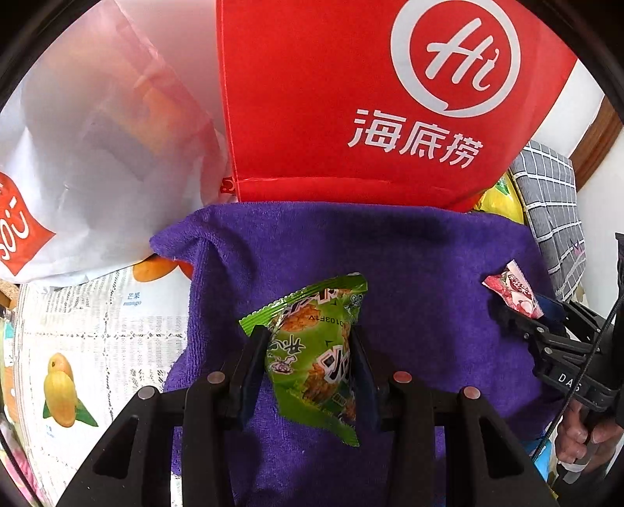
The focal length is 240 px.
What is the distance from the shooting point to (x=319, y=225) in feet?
0.513

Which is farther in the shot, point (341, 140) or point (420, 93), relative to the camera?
point (341, 140)

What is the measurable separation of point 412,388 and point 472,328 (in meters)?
0.142

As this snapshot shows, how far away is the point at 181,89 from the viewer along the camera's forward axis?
105mm

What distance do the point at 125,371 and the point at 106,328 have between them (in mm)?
37

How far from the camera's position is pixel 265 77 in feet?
0.254

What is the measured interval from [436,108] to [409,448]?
148 millimetres

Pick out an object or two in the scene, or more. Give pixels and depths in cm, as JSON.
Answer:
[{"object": "green snack packet", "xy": [312, 351], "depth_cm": 9.4}, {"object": "purple towel", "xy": [409, 253], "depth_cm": 18.0}, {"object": "red bag", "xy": [350, 97], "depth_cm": 9.2}]

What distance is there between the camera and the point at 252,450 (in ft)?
0.349

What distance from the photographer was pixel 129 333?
130 millimetres

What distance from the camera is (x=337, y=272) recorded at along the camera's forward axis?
0.546ft

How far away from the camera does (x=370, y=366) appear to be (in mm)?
79

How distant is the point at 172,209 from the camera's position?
0.132 meters

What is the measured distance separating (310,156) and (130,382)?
186 mm

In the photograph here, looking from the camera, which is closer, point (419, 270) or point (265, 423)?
point (265, 423)

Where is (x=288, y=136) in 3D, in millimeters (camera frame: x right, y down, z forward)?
(-10, -70, 112)

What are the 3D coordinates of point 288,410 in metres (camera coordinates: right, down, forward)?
(-0.008, 0.054, 0.081)

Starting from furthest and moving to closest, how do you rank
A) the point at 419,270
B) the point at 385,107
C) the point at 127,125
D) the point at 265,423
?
the point at 419,270 → the point at 265,423 → the point at 385,107 → the point at 127,125
